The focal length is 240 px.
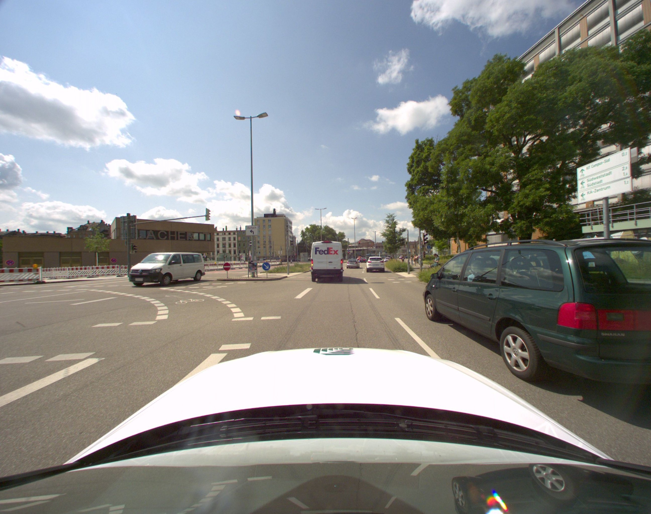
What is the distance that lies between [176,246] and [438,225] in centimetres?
3930

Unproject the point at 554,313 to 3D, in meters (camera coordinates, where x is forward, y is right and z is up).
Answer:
(2.54, 2.35, -0.59)

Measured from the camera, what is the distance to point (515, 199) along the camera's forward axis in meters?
19.9

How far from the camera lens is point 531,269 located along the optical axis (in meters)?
3.04

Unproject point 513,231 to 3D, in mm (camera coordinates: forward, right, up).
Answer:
(20747, 15594, 2027)

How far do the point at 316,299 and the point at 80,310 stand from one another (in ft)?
23.7

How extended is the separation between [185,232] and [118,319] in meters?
37.8

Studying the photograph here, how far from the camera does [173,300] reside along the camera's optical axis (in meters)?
9.06

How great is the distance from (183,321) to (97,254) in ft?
122

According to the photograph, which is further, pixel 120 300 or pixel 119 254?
pixel 119 254

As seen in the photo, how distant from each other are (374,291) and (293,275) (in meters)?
11.9

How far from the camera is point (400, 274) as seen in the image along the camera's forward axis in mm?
21662

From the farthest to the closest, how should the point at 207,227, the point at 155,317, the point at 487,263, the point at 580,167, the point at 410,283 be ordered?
the point at 207,227 > the point at 410,283 > the point at 155,317 > the point at 580,167 > the point at 487,263

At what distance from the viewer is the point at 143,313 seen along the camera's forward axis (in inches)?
267

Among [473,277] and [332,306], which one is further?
[332,306]

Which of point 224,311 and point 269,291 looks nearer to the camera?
point 224,311

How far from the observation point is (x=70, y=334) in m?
4.98

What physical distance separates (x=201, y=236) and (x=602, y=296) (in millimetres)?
45637

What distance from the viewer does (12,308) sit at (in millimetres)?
7778

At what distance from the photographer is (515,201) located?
19.9 meters

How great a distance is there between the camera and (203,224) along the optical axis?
40.8m

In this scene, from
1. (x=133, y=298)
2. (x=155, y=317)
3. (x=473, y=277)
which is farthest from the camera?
(x=133, y=298)

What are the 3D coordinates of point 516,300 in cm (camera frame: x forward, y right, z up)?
(307, 235, -56)
